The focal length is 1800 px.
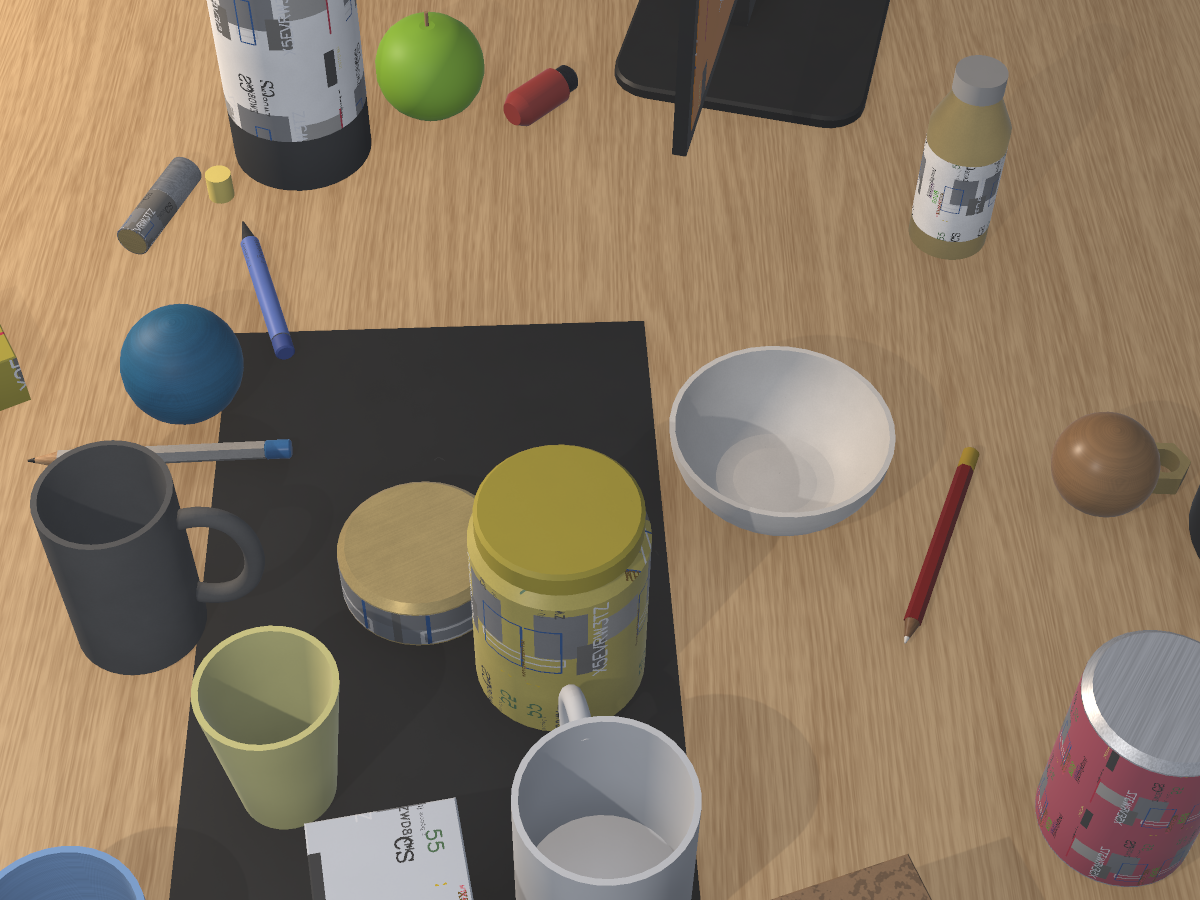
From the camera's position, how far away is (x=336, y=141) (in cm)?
112.2

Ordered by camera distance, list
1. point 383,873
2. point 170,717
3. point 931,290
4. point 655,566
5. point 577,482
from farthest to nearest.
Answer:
point 931,290, point 655,566, point 170,717, point 577,482, point 383,873

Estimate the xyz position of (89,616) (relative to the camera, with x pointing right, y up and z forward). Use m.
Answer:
(-0.246, -0.080, 0.867)

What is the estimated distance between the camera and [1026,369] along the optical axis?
1049 millimetres

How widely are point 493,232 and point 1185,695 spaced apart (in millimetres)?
525

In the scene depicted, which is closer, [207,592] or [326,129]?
[207,592]

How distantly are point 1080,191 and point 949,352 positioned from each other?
17.4 centimetres

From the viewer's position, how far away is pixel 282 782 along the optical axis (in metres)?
0.81

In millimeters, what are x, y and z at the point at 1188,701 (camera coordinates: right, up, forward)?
(253, -108, 775)

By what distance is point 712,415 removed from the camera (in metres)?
1.00

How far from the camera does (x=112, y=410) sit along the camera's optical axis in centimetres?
102.0

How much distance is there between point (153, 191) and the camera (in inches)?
43.61

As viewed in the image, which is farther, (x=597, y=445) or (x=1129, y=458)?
(x=597, y=445)

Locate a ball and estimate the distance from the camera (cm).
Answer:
(181, 364), 96.2 cm

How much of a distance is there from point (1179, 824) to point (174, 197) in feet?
2.25

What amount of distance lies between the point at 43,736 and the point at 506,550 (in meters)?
0.27

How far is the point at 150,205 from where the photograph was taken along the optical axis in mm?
1099

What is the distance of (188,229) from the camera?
1.12 metres

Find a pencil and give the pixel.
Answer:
[940,542]
